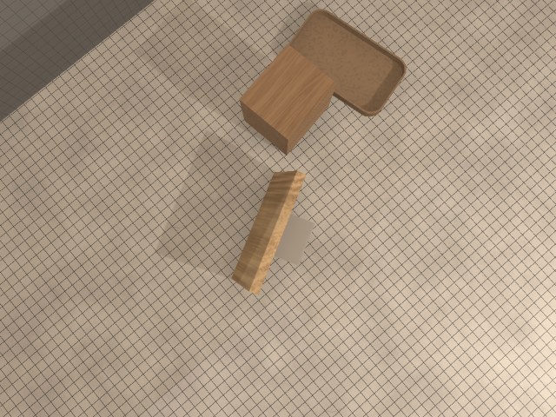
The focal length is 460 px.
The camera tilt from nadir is 6°.
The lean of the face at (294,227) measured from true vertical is 90°.
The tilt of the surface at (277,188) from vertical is 23°.
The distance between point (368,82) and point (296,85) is 14.3 centimetres.
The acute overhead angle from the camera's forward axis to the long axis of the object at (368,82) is 56°.
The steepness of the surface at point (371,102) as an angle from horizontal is 0°.
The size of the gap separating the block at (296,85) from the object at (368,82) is 1.0 centimetres.
